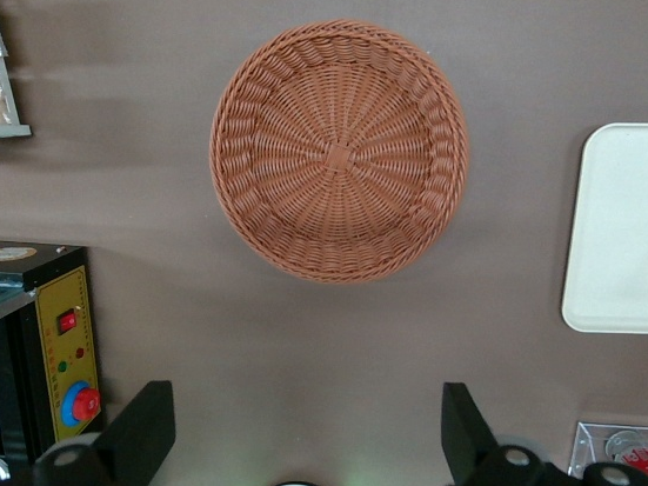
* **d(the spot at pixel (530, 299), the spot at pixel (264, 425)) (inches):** 16.7
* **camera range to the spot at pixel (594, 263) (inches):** 22.2
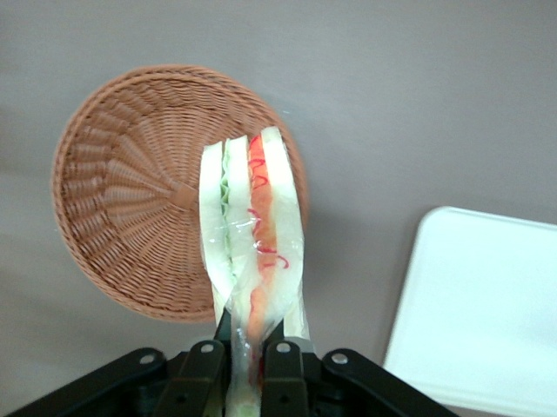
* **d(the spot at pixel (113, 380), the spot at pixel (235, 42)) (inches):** 15.4
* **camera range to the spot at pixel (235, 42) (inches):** 15.7
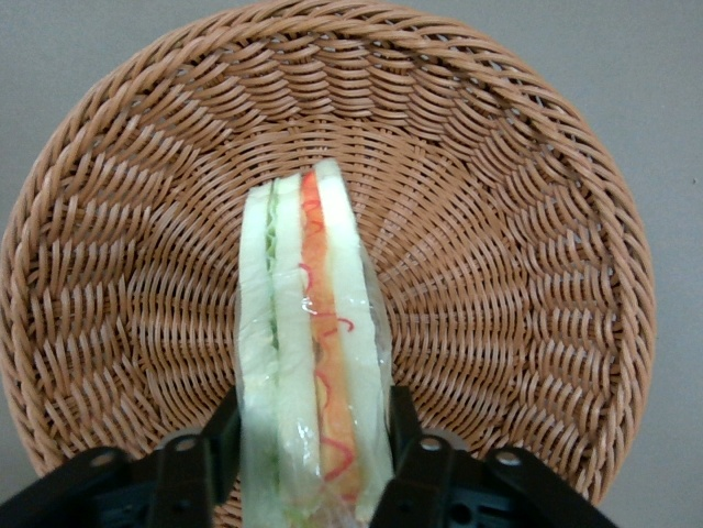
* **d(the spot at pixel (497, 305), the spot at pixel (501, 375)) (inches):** 1.5
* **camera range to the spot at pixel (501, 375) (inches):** 9.1
